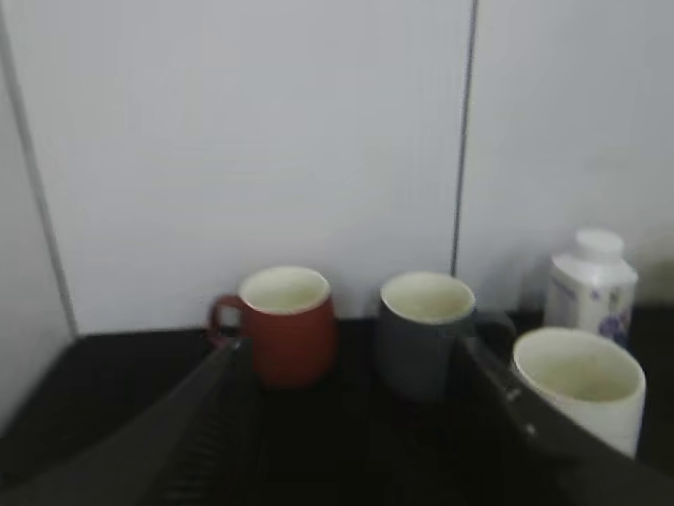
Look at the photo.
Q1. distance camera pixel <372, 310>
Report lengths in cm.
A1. 55.9

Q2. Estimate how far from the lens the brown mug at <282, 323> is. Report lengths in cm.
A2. 43.1

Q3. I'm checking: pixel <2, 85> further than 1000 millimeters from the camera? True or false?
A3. False

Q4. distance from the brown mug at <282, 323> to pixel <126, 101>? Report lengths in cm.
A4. 24.5

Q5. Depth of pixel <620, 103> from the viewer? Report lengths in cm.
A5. 48.7

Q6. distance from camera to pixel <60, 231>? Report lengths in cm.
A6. 51.7

